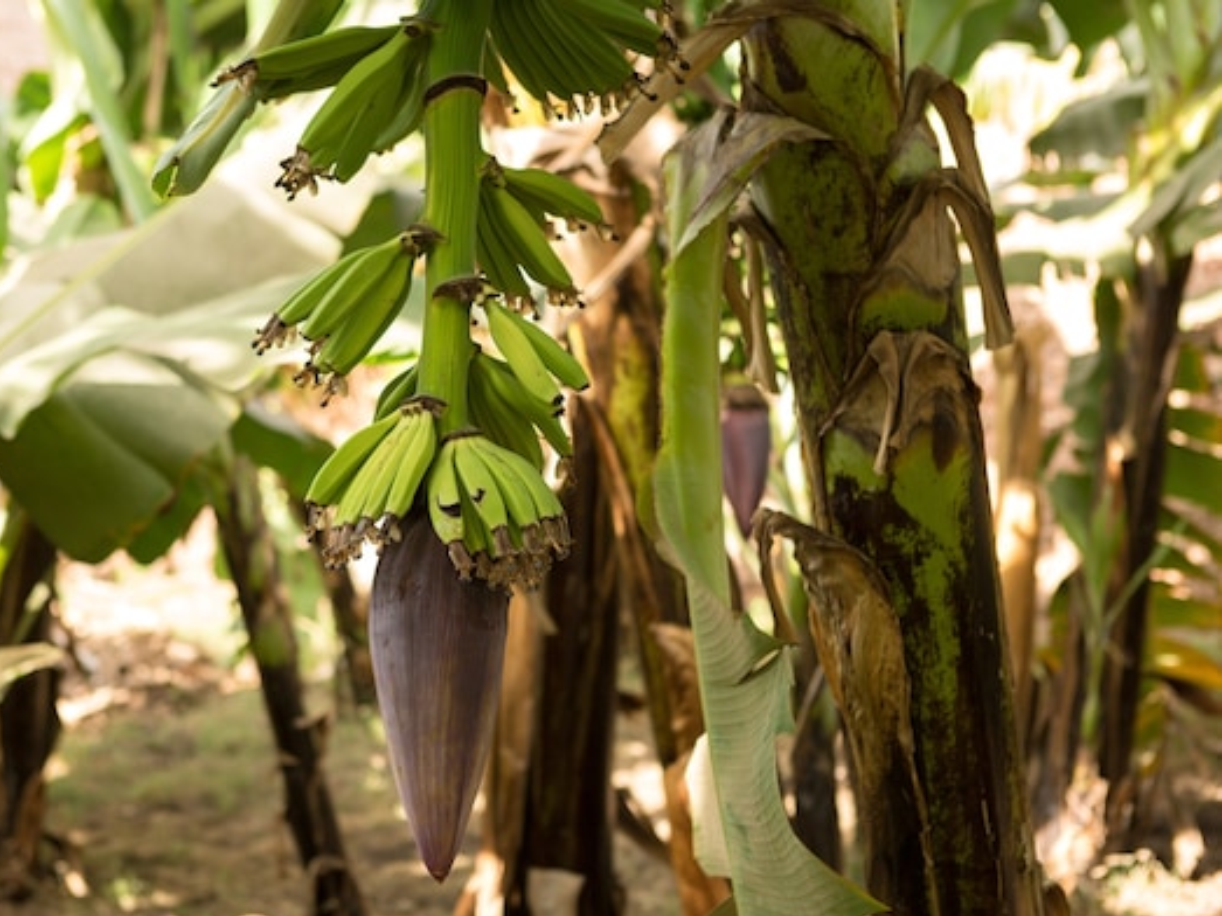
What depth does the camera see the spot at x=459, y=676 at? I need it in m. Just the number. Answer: 1.56
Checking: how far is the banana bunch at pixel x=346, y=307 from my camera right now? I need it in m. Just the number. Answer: 1.67
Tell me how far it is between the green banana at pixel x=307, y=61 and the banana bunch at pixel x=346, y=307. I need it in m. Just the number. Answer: 0.17
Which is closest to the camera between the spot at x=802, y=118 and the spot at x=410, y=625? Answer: spot at x=410, y=625
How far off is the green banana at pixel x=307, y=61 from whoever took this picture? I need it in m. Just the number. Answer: 1.69
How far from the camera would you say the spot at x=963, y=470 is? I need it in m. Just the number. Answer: 2.09
